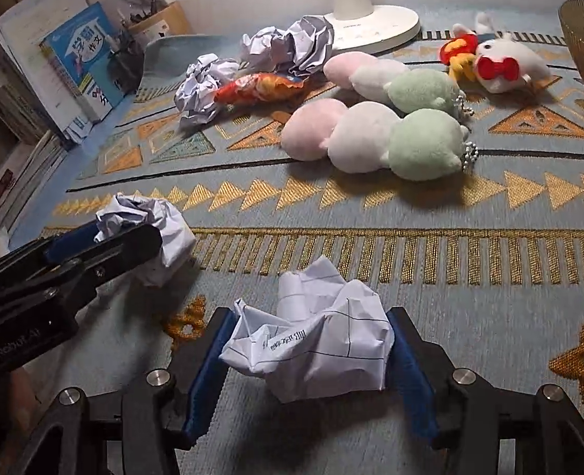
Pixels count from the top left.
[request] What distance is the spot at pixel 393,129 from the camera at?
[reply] Looking through the camera, the spot at pixel 393,129 is about 16.3 cm away.
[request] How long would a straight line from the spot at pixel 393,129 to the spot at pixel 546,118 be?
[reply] The spot at pixel 546,118 lies at a distance from the spot at pixel 393,129 of about 12.2 cm.
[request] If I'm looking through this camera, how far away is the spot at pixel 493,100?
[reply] Seen from the camera, the spot at pixel 493,100 lies at a depth of 18.3 cm.
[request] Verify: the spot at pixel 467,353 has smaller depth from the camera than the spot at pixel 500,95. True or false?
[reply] True
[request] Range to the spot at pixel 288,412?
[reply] From the look of it, the spot at pixel 288,412 is 12.0 cm from the camera.
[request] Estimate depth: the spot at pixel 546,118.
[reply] The camera is separated from the spot at pixel 546,118 by 15.7 cm.
